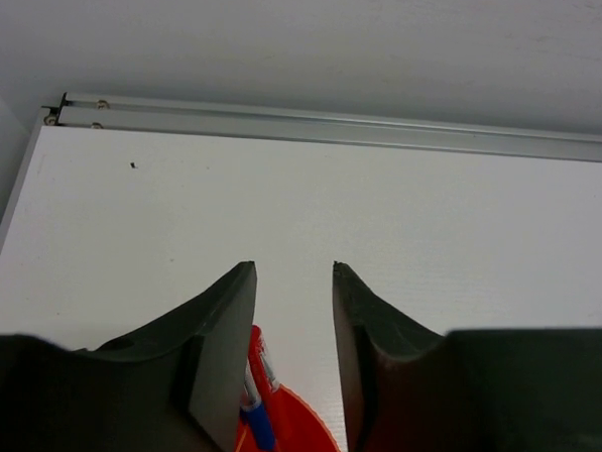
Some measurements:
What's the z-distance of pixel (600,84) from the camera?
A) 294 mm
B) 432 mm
B
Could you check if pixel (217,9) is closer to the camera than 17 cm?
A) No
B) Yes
A
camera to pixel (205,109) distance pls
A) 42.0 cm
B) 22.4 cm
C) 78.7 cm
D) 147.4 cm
A
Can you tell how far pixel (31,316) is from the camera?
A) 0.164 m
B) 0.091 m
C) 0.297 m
C
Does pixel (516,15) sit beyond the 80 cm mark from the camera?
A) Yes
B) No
B
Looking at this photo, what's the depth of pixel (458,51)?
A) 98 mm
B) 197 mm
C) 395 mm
C
